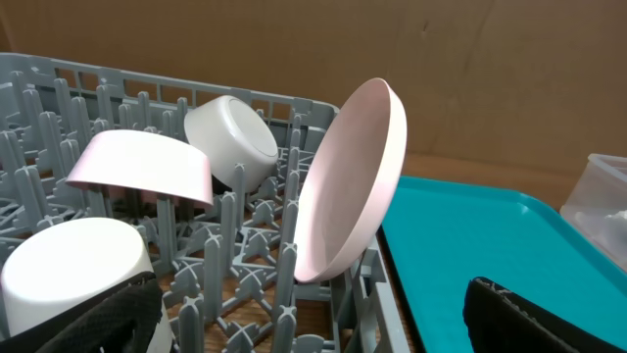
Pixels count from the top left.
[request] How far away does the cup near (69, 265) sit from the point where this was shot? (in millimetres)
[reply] 149 mm
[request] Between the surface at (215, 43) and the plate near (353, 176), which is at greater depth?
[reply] The surface at (215, 43)
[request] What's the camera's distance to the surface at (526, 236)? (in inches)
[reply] 17.7 in
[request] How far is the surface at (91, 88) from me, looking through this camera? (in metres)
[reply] 0.473 m
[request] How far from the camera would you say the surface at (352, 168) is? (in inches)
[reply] 11.8 in
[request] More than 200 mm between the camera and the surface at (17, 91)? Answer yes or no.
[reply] Yes
